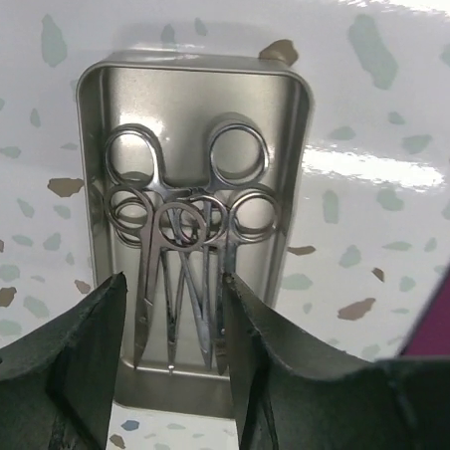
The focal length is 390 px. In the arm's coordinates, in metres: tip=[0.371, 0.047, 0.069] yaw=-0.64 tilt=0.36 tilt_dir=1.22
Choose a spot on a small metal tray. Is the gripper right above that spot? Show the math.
Small metal tray: pixel (175, 94)
Where the gripper would land: (189, 216)
Offset right in the picture ≈ -0.007 m
Offset up in the picture ≈ 0.058 m
Picture right, in the arm's axes = (cos(yaw), sin(yaw)) = (cos(-0.64), sin(-0.64)) = (0.802, -0.597)
Picture up, in the arm's axes = (-sin(yaw), cos(yaw)) = (0.597, 0.802)
Move = offset right · picture right + offset up · picture up = -0.007 · (0.802, -0.597) + 0.058 · (0.597, 0.802) = (0.029, 0.051) m
Goal = tip + move = (0.371, 0.047) + (0.029, 0.051) = (0.400, 0.098) m
Distance to move = √(0.029² + 0.051²) = 0.059 m
Lined up (within 0.02 m)? 0.059 ≥ 0.02, so no
